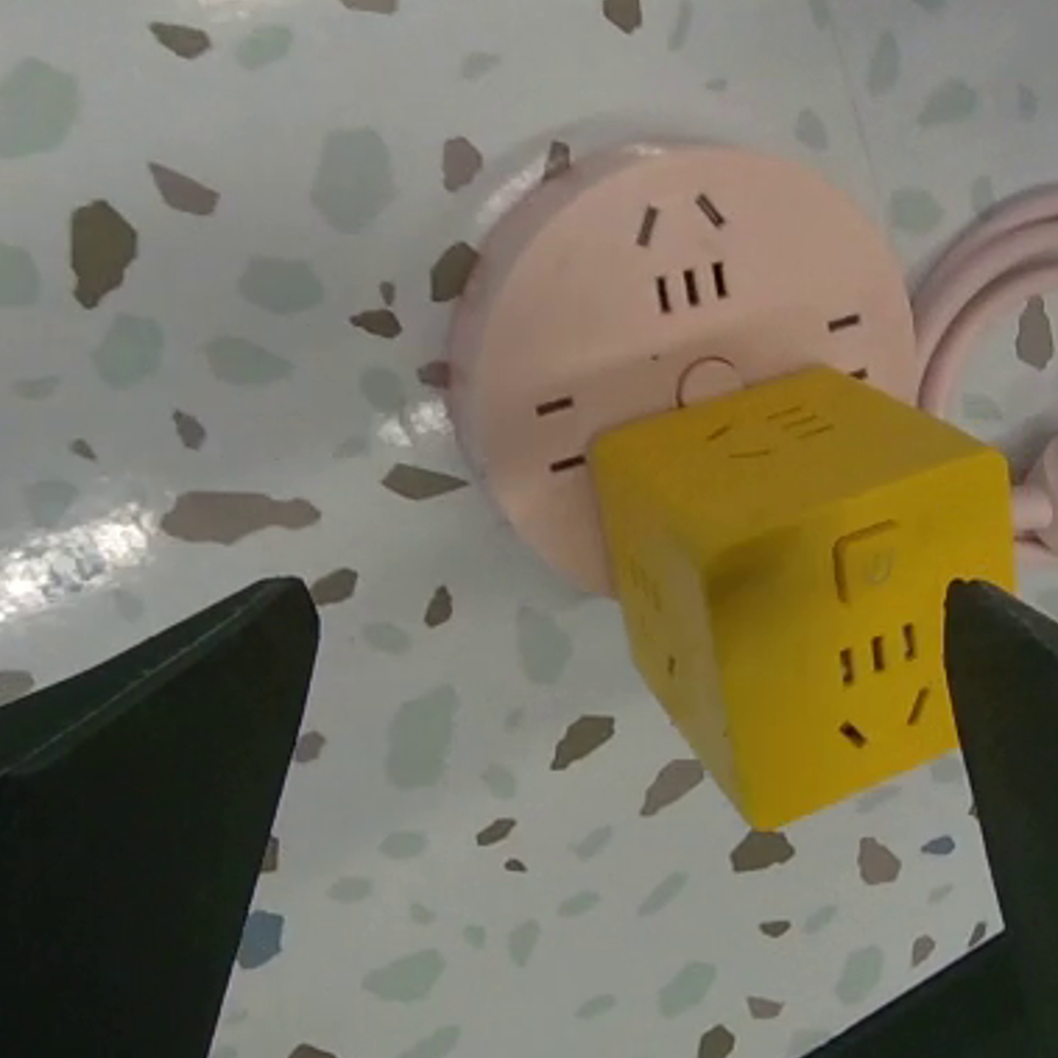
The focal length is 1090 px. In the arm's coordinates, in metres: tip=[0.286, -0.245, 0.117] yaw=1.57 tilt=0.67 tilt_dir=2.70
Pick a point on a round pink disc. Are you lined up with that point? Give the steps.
Round pink disc: pixel (657, 280)
Going straight down, the gripper lands at: (516, 453)
Gap right in the image ~ 0.029 m
Gap up in the image ~ 0.034 m
Image right, in the arm's axes = (cos(yaw), sin(yaw)) = (cos(1.57), sin(1.57)) = (0.001, 1.000)
Image up, in the arm's axes = (-sin(yaw), cos(yaw)) = (-1.000, 0.001)
Move = gap right * image right + gap up * image up = 0.029 * (0.001, 1.000) + 0.034 * (-1.000, 0.001) = (-0.034, 0.029) m
Target = tip + move = (0.286, -0.245) + (-0.034, 0.029) = (0.252, -0.216) m
Distance to move = sqrt((-0.034)**2 + 0.029**2) = 0.045 m
Lined up (within 0.02 m)? 0.045 >= 0.02, so no
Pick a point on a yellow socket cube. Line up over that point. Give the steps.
Yellow socket cube: pixel (794, 523)
Going straight down, the gripper lands at: (516, 453)
Gap right in the image ~ 0.033 m
Gap up in the image ~ 0.002 m
Image right, in the arm's axes = (cos(yaw), sin(yaw)) = (cos(1.57), sin(1.57)) = (0.001, 1.000)
Image up, in the arm's axes = (-sin(yaw), cos(yaw)) = (-1.000, 0.001)
Move = gap right * image right + gap up * image up = 0.033 * (0.001, 1.000) + 0.002 * (-1.000, 0.001) = (-0.002, 0.033) m
Target = tip + move = (0.286, -0.245) + (-0.002, 0.033) = (0.284, -0.212) m
Distance to move = sqrt((-0.002)**2 + 0.033**2) = 0.033 m
Lined up before the move (within 0.02 m)? 0.033 >= 0.02, so no
